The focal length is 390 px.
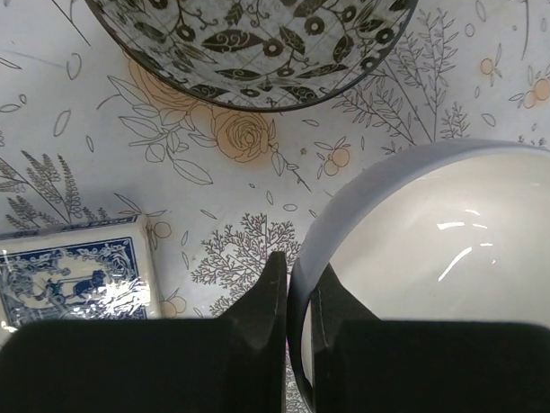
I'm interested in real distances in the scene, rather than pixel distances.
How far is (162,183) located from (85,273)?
0.169ft

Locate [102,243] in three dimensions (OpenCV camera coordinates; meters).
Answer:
(-0.074, 0.016, 0.173)

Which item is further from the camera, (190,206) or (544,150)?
(190,206)

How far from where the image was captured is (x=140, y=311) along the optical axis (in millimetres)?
184

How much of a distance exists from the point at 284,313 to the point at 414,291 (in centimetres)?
9.3

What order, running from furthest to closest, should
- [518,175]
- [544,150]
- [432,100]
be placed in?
[432,100], [518,175], [544,150]

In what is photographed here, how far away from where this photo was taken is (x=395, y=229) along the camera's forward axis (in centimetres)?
15.7

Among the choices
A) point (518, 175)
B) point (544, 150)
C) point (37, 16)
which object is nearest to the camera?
point (544, 150)

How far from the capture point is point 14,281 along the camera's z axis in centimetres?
17.1

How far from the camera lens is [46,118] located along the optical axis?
0.17 m

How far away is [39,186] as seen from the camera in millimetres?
181

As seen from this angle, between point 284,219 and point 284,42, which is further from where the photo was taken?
point 284,219

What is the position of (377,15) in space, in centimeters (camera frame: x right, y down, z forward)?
(3.9, -7.1, 14.1)

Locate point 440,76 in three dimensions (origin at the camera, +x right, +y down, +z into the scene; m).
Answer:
(0.090, -0.070, 0.201)

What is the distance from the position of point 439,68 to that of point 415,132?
0.117 feet

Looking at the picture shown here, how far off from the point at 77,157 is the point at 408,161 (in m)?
0.14

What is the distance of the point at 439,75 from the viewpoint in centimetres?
20.0

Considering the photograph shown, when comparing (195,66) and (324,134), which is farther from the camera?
(324,134)

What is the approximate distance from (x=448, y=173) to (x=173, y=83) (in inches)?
4.00

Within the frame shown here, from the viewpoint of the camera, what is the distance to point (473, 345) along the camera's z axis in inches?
1.24

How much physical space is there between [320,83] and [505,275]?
111mm

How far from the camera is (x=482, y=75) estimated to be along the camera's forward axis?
0.673 feet

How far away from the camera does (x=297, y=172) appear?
0.657 ft
